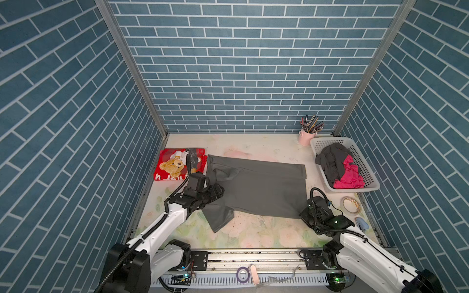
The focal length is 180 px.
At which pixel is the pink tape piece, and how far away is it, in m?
(255, 276), 0.693 m
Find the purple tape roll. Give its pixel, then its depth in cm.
(242, 267), 74.2 cm
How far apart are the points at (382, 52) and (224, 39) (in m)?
0.75
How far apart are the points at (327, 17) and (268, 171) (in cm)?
76.6
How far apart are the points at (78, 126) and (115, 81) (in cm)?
29.0
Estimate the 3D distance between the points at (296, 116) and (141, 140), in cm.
94.1
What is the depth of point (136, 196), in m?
0.95
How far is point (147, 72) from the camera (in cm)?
93.8
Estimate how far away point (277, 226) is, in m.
0.85
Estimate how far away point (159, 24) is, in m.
0.77
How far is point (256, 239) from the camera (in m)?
0.81
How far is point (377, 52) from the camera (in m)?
0.86
